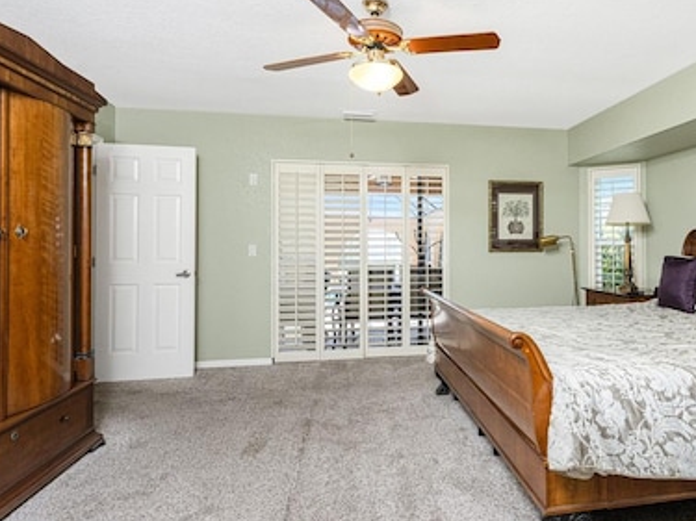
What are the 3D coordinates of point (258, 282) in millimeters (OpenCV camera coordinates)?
(-824, 210, 5225)

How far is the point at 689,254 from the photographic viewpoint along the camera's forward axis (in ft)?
12.2

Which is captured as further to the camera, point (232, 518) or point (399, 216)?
point (399, 216)

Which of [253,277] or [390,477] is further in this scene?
[253,277]

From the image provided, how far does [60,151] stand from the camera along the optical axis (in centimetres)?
297

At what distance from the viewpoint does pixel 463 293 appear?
17.3 ft

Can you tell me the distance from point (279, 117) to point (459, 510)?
4066 mm

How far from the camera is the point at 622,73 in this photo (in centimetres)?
331

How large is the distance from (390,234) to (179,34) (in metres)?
2.71

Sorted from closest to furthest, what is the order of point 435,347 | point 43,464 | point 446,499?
point 446,499 < point 43,464 < point 435,347

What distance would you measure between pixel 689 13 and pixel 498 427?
2471 mm

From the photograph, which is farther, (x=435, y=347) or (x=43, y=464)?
(x=435, y=347)

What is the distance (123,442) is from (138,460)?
13.7 inches

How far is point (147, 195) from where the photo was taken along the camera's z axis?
481cm

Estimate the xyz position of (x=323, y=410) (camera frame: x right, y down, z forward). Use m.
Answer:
(-0.13, 1.07, 3.68)

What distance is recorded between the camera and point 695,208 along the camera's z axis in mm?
3860

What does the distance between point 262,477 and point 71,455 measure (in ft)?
3.62

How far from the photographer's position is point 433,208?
17.2 ft

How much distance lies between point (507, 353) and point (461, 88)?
2571mm

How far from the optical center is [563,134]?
520 centimetres

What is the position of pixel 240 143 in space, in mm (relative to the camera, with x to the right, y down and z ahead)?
(-1006, -1175, 5150)

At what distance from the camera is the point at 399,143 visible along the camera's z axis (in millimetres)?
5180

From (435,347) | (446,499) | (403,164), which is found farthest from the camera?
(403,164)
